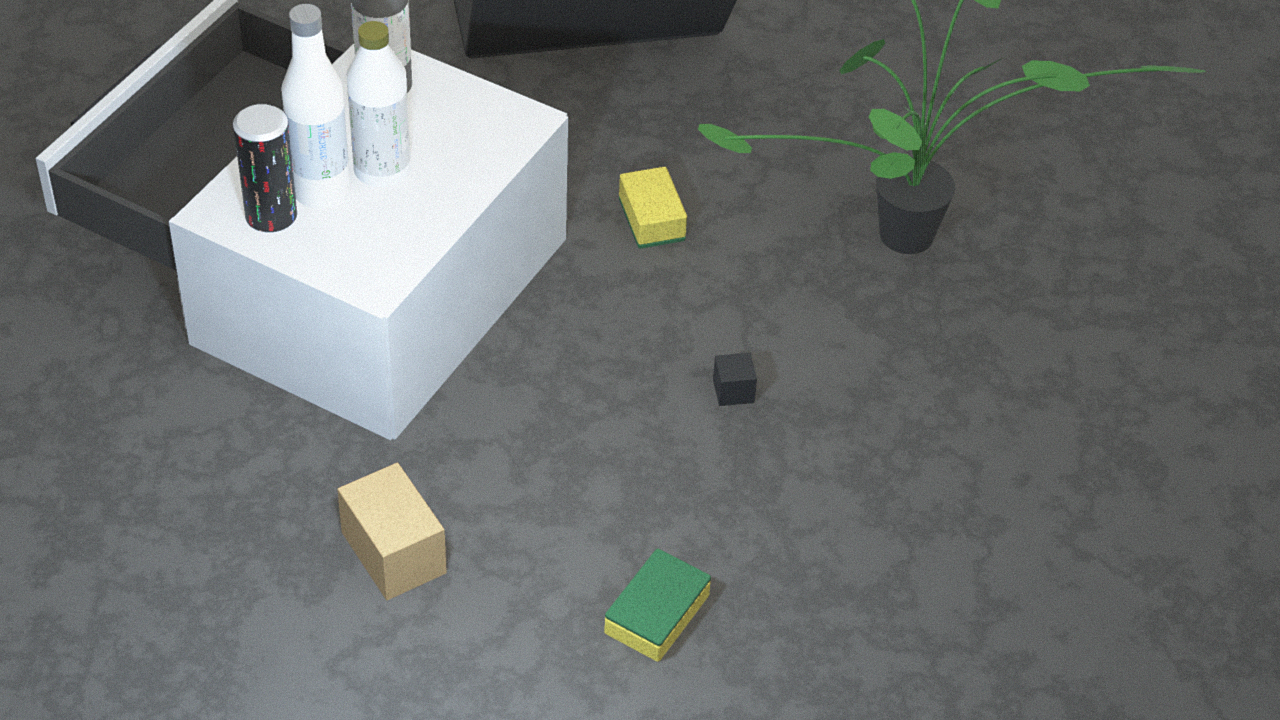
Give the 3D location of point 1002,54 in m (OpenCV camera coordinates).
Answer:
(0.453, -0.382, 2.791)

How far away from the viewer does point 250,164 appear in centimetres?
219.7

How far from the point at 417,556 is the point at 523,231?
423mm

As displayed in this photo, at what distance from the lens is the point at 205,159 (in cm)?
246.5

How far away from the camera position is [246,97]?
2.536 metres

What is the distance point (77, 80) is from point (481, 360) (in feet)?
2.200

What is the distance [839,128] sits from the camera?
8.816 feet

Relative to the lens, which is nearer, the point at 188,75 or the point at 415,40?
the point at 188,75

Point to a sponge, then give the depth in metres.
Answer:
(657, 604), 2.166 metres

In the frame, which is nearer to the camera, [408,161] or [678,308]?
[408,161]

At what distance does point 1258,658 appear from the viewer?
2189 mm

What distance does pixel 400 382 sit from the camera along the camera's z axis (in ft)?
7.508

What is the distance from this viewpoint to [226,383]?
2.378m

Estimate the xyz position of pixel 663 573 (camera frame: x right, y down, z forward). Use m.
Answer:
(0.023, 0.210, 2.192)

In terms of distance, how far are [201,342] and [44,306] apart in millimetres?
190

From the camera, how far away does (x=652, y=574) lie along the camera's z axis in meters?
2.190

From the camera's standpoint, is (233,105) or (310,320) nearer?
(310,320)

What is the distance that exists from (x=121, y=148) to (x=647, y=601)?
0.791 m
